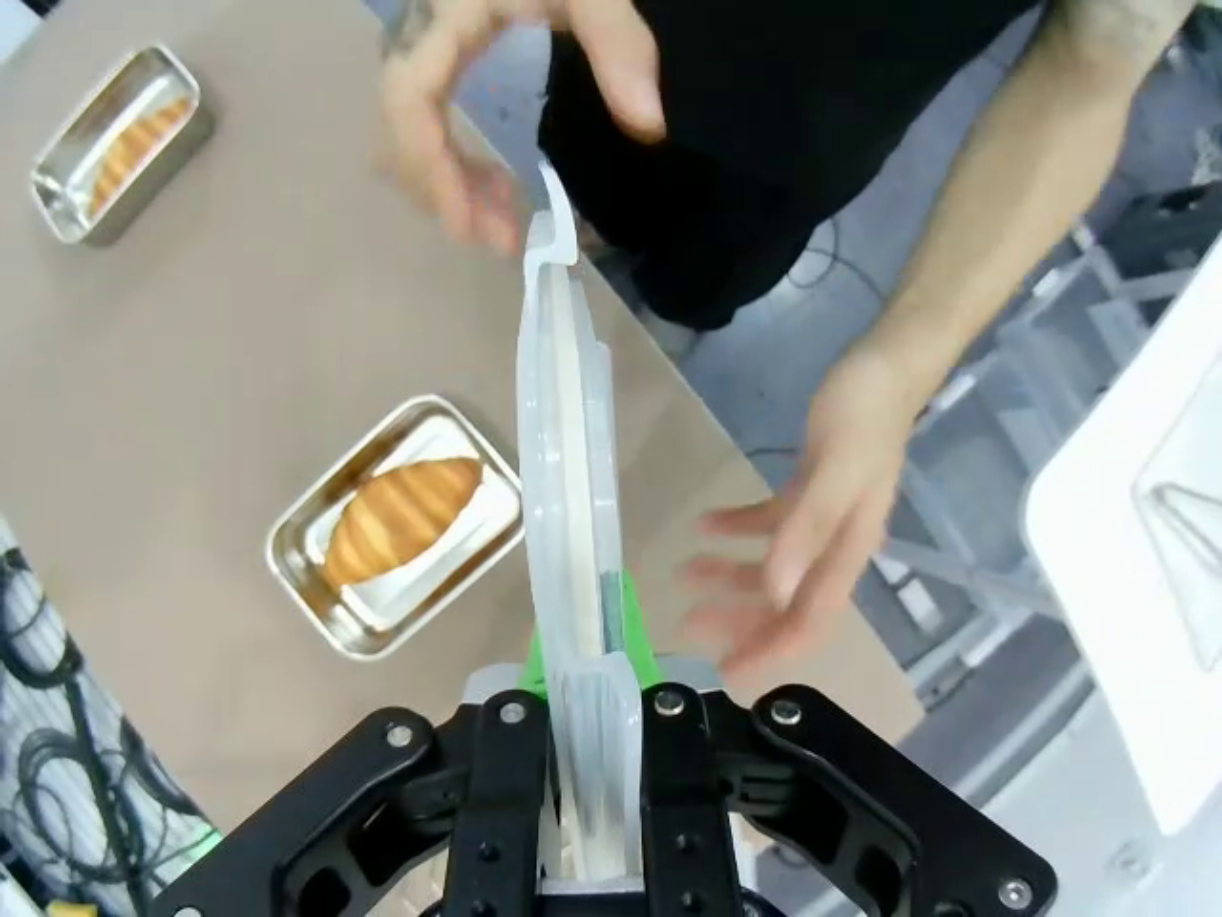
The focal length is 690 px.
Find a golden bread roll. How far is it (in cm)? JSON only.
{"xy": [405, 507], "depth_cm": 49.0}
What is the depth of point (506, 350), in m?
0.54
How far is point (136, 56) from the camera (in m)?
0.45
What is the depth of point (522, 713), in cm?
10.6
